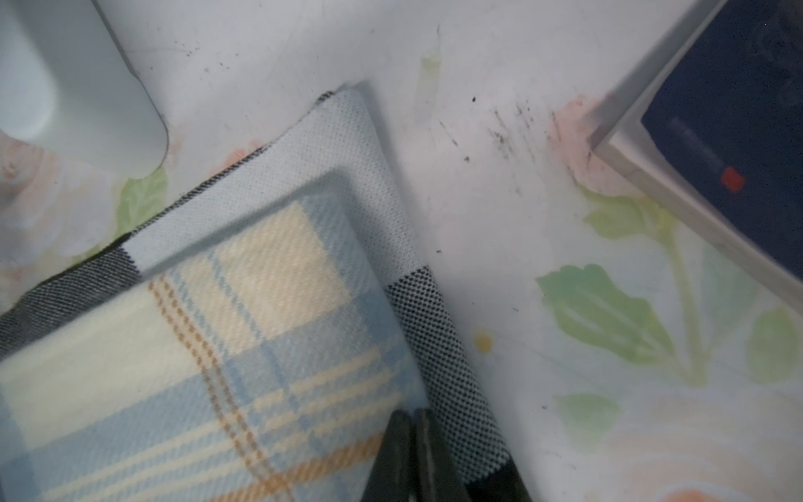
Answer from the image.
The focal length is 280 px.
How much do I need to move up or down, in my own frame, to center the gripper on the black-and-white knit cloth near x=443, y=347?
up 0.5 inches
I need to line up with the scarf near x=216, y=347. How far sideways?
left 2.7 inches
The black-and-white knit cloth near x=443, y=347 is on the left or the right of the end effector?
right
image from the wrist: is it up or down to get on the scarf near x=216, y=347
up
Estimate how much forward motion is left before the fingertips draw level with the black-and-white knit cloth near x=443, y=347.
0.8 inches
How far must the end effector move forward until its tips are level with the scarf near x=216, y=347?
0.5 inches
